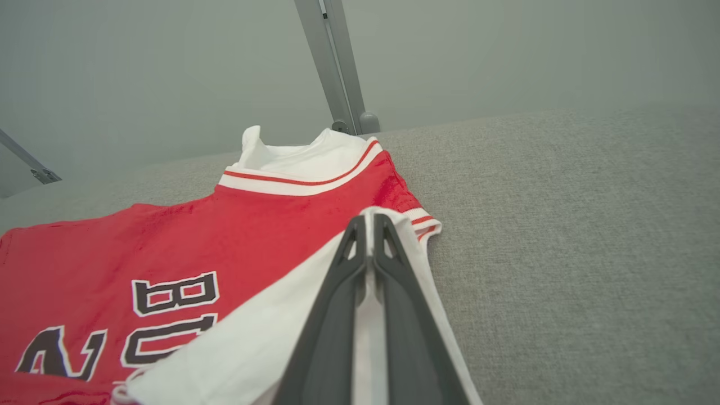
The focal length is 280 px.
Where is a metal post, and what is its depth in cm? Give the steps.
Position in the image: (332, 62)
Endpoints: (317, 71), (354, 60)
Apparent span = √((354 - 317)² + (71 - 60)²) = 39 px
Physical span ≈ 6.5 cm
Depth = focal length × physical span / apparent span = 280 × 6.5 / 39 = 46.7 cm
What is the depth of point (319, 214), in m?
0.195
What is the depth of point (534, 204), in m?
0.176
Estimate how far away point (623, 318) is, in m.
0.124
